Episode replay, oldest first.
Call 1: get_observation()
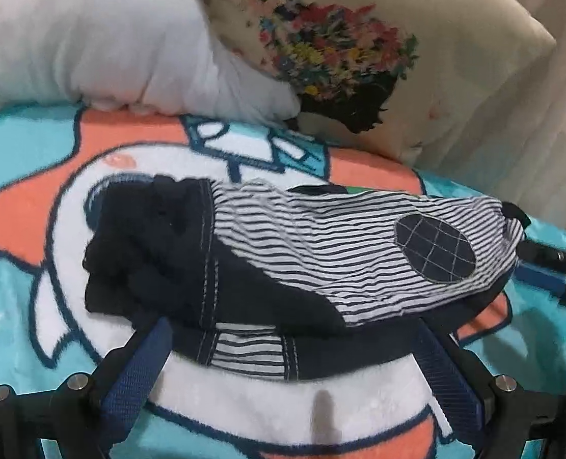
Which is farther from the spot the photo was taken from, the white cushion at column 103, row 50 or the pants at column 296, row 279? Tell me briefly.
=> The white cushion, it's more distant.
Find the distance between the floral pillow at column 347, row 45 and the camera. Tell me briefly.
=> Approximately 26.0 centimeters.
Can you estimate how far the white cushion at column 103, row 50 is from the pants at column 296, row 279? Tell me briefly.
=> I get 28.1 centimeters.
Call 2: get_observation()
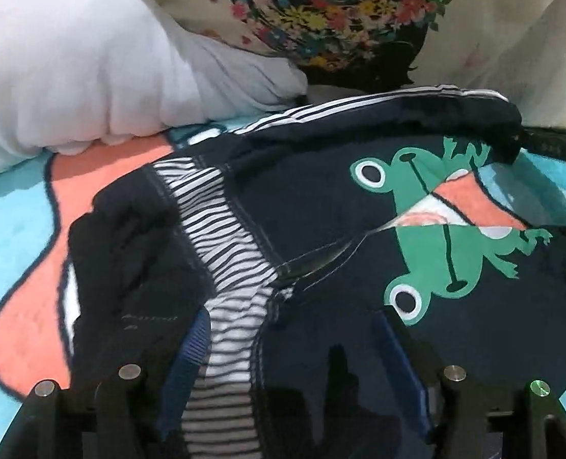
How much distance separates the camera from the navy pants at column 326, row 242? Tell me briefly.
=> About 19.8 centimeters from the camera.
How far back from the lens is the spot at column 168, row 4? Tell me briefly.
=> Around 20.3 centimeters.
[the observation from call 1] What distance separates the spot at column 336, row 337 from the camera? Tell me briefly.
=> Somewhere near 18.0 centimeters.
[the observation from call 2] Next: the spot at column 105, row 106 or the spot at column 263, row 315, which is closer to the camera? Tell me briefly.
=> Closer: the spot at column 263, row 315
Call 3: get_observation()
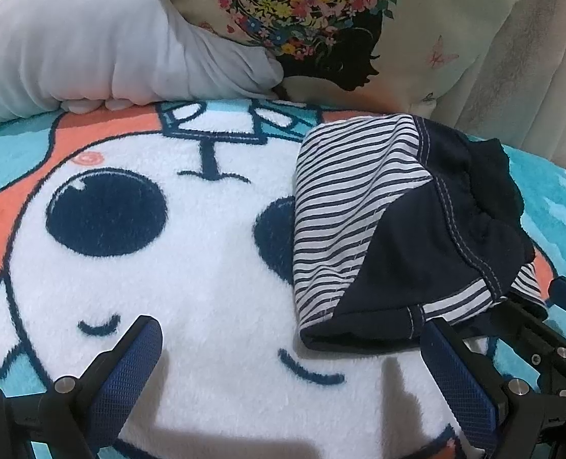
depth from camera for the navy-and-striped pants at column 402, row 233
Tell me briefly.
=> 15.3 centimeters from the camera.
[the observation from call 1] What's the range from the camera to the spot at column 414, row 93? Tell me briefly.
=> Around 29.4 centimeters.
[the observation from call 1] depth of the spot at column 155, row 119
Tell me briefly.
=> It's roughly 32.5 centimeters from the lens.
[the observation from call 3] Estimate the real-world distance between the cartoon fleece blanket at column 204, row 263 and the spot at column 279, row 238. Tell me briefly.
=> About 4.8 centimeters apart.
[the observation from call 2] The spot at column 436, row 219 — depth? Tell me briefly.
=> That's 23.1 centimeters.
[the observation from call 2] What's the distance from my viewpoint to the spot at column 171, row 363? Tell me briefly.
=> I'd estimate 8.1 centimeters.
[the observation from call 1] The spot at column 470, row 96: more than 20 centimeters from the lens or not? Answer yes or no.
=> yes
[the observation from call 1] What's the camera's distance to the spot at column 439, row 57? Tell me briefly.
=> The spot at column 439, row 57 sits about 25.4 centimeters away.
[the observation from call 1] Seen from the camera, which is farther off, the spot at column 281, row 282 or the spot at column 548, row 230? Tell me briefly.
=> The spot at column 548, row 230 is further.
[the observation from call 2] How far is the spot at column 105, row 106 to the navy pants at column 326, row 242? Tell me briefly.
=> ~19.6 centimeters
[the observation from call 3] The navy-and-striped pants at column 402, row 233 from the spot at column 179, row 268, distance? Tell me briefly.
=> 12.3 centimeters
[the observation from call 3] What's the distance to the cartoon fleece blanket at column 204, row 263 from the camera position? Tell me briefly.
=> About 17.4 centimeters.
